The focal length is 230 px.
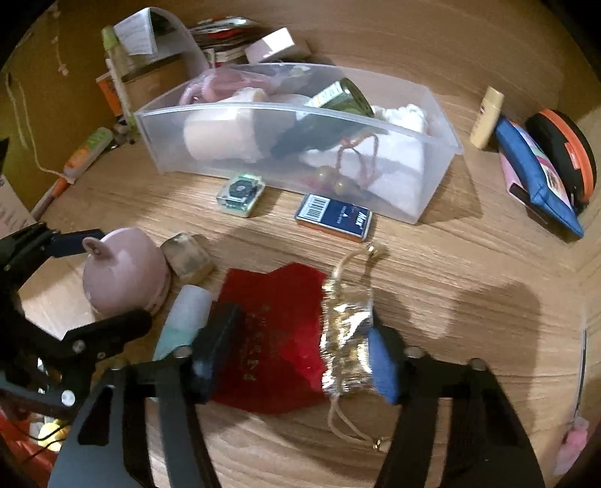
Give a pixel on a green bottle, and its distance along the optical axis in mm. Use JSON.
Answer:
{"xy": [349, 101], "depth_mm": 130}

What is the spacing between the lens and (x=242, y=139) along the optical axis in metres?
0.15

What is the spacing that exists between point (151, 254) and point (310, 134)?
12.0 centimetres

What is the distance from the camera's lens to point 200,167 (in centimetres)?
18.9

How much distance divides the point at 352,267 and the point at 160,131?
19.3 centimetres

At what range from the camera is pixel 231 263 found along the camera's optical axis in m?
0.15

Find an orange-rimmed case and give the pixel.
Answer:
[567, 153]

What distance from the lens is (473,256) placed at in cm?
14.3

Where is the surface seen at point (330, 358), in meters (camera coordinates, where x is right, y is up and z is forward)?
(0.015, -0.050, 0.098)

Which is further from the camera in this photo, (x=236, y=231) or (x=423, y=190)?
(x=236, y=231)

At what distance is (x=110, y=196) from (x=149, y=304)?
17.9cm

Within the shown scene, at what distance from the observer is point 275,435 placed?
8.8 centimetres

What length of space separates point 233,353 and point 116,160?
331mm

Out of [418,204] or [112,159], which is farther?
[112,159]

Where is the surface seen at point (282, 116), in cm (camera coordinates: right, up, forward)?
(-0.9, 8.1, 12.3)

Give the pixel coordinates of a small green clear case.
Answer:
(239, 193)

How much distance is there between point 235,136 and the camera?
148 mm

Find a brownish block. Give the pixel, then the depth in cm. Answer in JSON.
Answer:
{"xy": [188, 255], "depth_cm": 13.7}

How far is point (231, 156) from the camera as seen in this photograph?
0.17 m

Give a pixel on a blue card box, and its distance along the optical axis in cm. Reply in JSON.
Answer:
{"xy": [334, 219], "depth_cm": 15.5}

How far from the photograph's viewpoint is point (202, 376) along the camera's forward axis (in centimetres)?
6.5

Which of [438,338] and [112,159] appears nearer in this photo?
[438,338]

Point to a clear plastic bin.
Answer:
[432, 187]
